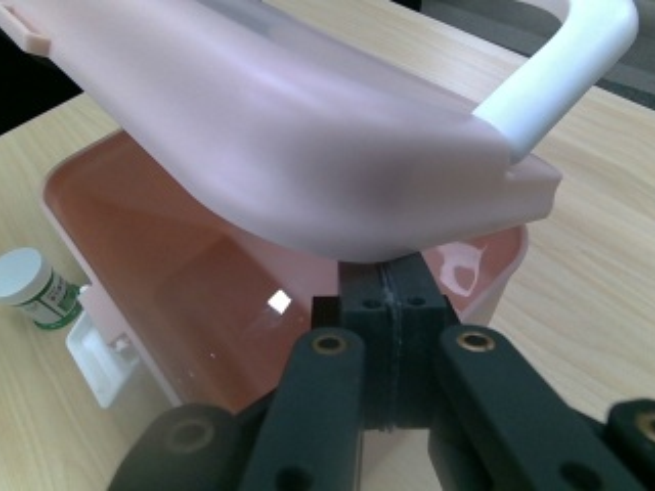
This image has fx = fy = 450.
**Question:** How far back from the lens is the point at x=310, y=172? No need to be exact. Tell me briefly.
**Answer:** Roughly 77 mm.

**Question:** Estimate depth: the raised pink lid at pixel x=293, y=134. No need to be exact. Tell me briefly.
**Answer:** About 75 mm from the camera.

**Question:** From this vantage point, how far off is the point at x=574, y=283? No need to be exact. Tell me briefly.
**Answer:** I'd say 305 mm.

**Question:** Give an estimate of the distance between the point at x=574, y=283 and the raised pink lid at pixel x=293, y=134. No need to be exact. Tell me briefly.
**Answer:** Approximately 294 mm.

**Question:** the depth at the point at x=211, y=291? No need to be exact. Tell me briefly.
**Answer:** Roughly 337 mm.

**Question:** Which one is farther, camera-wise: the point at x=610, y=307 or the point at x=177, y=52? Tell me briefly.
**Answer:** The point at x=610, y=307, by depth.

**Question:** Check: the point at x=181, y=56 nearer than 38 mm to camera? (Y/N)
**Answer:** N

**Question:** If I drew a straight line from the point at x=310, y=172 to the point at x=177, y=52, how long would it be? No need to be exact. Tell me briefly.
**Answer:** About 40 mm, straight-line.

